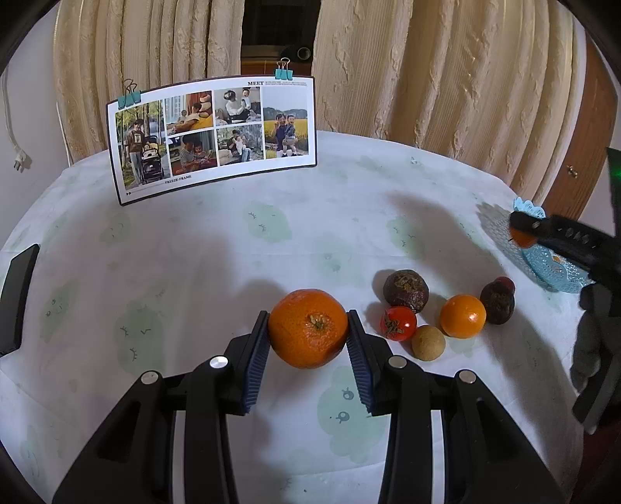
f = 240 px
Jaw opening for the big orange at column 307, row 324? A rough figure will do.
=> approx. 37 mm
Which lies at the greater depth: the big orange at column 307, row 324 or the tan round fruit at column 427, row 342?
=> the tan round fruit
How far does the camera sit from the red tomato at column 398, row 324? A rough figure will do.
=> approx. 150 mm
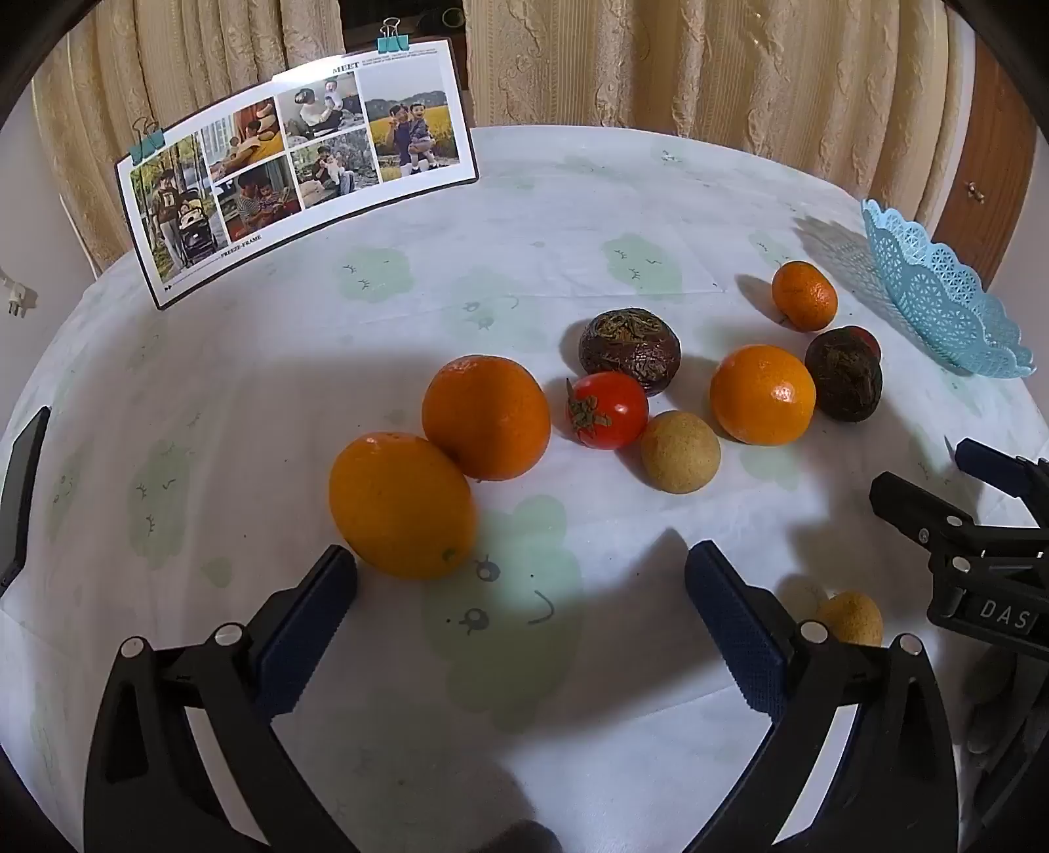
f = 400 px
Jaw opening for the red fruit at column 606, row 410? A rough figure will do.
=> approx. 26 mm
How far does the camera sit from the large oval orange fruit at column 486, row 413? A rough figure will do.
=> approx. 104 mm
